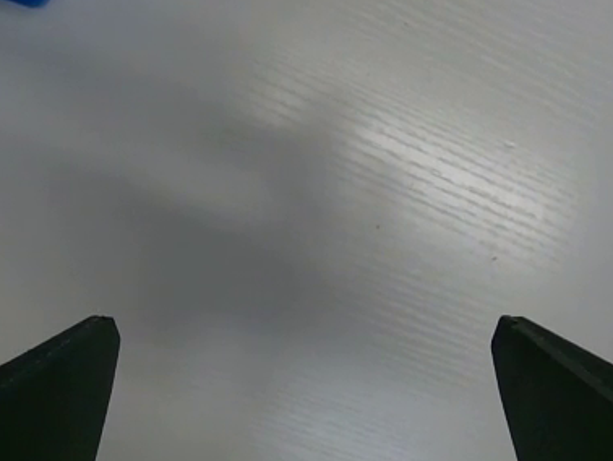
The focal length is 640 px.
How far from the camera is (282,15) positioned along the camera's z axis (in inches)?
10.28

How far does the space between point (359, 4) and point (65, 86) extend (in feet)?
0.413

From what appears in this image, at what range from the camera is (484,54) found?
0.860 feet

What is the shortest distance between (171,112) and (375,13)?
9.3cm

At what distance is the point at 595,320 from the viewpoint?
0.910 feet

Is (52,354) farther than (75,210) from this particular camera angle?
No

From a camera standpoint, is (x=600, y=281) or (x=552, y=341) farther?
(x=600, y=281)

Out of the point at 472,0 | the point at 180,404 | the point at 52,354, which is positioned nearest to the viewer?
the point at 52,354

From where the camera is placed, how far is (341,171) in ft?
0.885

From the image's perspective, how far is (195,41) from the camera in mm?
263

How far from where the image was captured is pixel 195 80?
0.870 feet

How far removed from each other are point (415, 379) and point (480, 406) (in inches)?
1.28

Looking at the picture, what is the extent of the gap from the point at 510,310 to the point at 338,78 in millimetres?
125

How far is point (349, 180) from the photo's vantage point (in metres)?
0.270

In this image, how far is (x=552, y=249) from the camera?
0.896 feet

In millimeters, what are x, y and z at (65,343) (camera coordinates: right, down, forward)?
(-47, 22, 123)

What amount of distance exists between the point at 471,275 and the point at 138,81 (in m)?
0.163

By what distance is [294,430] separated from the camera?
0.940ft

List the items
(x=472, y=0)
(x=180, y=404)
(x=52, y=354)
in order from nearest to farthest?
(x=52, y=354)
(x=472, y=0)
(x=180, y=404)

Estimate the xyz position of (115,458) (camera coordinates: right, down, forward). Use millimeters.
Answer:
(-87, 104, 289)

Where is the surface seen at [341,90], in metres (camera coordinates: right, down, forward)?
(0.014, -0.058, 0.265)

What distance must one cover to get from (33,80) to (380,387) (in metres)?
0.198

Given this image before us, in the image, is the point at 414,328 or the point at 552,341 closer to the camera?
the point at 552,341
